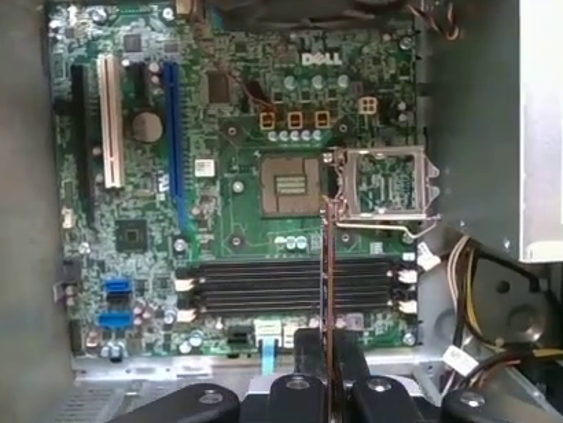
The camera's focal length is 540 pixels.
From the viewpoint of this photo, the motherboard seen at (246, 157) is 370mm away.
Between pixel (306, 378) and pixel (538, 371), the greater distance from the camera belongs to pixel (538, 371).
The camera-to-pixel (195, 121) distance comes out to 367mm.
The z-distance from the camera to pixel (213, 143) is 369mm.
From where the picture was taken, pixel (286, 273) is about 375mm away.
